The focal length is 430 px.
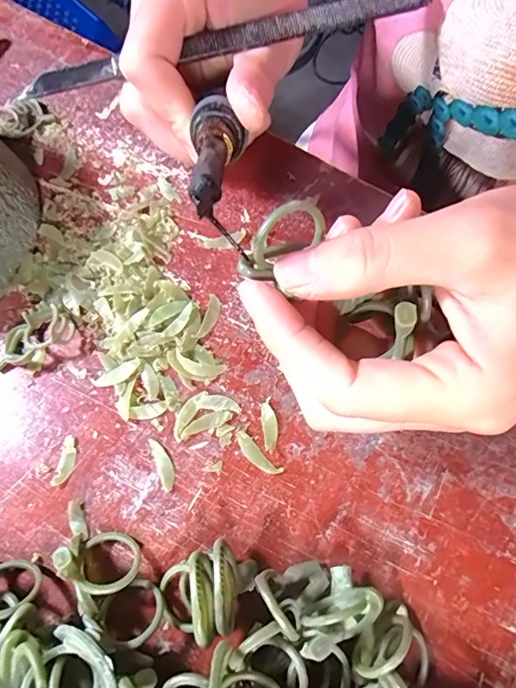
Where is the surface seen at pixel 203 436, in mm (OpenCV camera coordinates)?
(-22, 38, 176)

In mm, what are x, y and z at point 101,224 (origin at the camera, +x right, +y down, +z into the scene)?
(-76, -57, 215)

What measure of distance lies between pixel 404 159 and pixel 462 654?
0.26 metres

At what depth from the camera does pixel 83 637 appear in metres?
0.13

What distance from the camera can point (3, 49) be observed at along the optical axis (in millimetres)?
259

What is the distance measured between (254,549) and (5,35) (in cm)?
31.3

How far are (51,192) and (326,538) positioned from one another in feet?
0.68

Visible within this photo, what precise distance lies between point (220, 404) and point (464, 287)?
0.10 m

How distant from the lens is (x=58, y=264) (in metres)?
0.20

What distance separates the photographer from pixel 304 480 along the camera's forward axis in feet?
0.55

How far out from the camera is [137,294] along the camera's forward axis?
0.642 feet

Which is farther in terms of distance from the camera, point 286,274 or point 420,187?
point 420,187

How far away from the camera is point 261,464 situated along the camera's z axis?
0.17m

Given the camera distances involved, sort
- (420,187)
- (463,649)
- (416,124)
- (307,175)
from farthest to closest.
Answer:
(420,187), (416,124), (307,175), (463,649)

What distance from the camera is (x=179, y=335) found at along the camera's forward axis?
19.0 centimetres

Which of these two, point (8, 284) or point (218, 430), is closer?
point (218, 430)

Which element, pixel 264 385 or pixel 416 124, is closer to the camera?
pixel 264 385

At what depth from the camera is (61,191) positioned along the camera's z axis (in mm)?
223

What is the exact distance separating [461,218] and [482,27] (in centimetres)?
11.6

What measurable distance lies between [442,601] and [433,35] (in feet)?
0.76

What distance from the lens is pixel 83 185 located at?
224mm

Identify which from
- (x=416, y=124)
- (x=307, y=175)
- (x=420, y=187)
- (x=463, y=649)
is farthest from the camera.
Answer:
(x=420, y=187)

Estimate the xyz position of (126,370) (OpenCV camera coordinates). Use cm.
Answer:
(-5.6, 1.2, 18.3)
